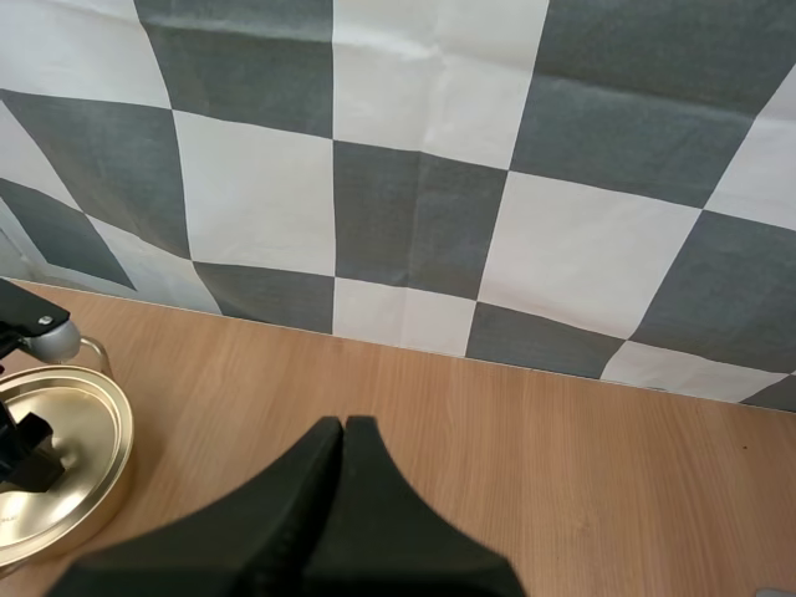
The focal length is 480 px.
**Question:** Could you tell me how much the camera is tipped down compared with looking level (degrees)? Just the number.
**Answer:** 50

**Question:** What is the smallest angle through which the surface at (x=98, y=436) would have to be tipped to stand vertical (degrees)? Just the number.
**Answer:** 84

